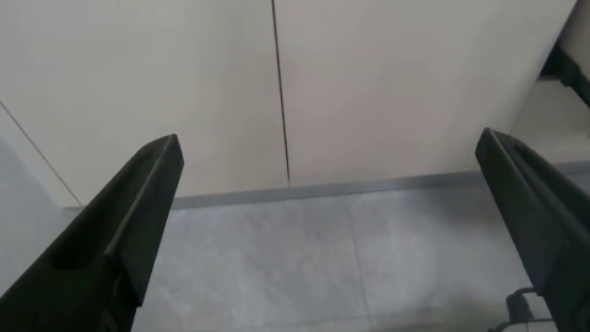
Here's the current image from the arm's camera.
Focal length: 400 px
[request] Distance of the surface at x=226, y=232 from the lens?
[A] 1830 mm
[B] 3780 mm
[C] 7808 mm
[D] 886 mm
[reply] D
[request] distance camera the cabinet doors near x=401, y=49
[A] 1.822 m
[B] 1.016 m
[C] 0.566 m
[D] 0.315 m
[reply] C
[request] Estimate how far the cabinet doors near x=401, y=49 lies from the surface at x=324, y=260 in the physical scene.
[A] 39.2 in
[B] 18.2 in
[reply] B
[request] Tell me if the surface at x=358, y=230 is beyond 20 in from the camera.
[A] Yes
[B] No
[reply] A
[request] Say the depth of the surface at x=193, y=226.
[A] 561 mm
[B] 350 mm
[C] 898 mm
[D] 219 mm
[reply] C
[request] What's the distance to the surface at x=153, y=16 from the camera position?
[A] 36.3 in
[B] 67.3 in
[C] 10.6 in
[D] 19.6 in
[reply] D
